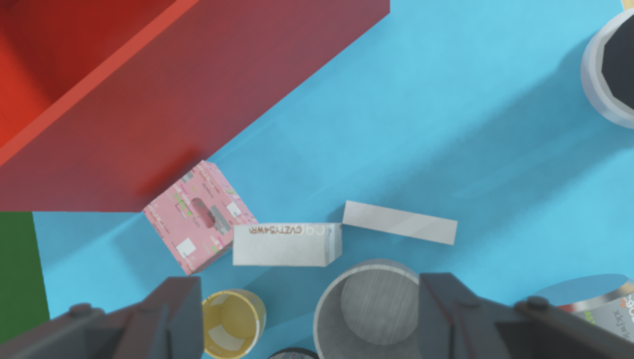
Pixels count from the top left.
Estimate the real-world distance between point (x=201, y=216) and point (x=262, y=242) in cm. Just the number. 10.4
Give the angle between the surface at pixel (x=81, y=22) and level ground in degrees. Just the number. 0
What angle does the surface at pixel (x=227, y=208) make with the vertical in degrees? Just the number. 90
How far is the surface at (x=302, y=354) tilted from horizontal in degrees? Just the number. 90
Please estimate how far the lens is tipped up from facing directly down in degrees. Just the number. 10
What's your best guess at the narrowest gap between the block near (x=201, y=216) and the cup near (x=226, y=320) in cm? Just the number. 2.6
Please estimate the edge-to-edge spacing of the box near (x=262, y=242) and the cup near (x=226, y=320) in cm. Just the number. 2.8
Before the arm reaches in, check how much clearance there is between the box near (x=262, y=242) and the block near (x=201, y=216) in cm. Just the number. 0.9
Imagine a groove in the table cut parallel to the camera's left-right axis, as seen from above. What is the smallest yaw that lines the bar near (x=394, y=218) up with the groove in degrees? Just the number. 11
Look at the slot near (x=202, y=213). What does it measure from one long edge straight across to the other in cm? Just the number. 1.2
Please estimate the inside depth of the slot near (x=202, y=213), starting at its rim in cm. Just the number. 0.6
